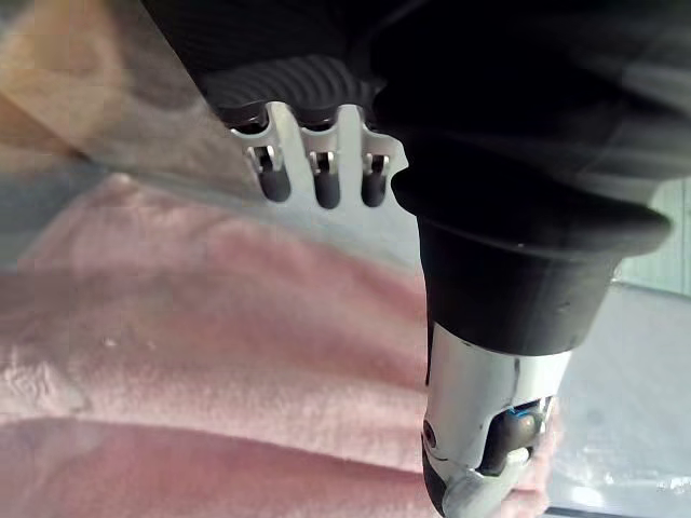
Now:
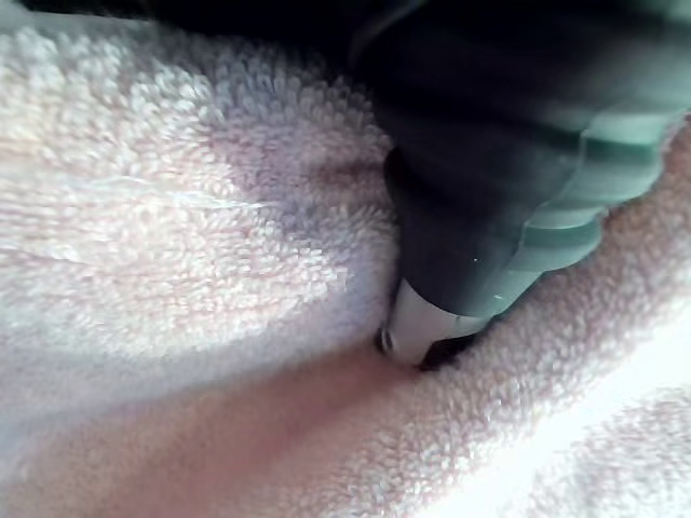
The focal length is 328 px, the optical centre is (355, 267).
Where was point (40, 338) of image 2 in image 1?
out of view
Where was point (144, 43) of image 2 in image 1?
out of view
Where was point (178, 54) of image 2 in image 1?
out of view
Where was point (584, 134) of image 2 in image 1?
out of view
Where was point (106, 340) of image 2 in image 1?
out of view
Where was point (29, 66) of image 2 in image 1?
out of view
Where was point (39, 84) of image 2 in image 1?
out of view
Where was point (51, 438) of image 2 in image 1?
out of view
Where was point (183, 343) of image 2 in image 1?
out of view
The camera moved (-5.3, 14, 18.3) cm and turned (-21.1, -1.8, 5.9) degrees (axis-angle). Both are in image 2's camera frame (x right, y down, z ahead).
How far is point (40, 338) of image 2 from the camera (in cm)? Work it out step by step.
Match in image 1: out of view, so can't triangulate
Estimated depth ≈ 8.1 cm
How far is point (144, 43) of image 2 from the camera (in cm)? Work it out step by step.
Match in image 1: out of view, so can't triangulate
Estimated depth ≈ 6.7 cm
